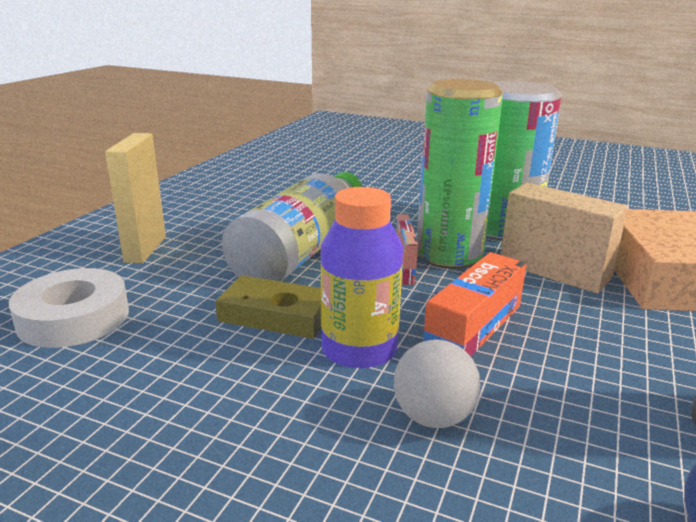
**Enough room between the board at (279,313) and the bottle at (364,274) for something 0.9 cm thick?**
No.

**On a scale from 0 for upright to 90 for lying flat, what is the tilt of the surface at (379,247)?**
~28 degrees.

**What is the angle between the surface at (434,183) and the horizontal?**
~90 degrees.

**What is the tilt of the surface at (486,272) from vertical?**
~90 degrees.

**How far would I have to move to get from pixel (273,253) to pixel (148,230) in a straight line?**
~12.0 cm.

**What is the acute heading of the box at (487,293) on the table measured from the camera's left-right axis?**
~53 degrees.

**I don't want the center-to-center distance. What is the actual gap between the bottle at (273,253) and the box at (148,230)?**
~7.1 cm.

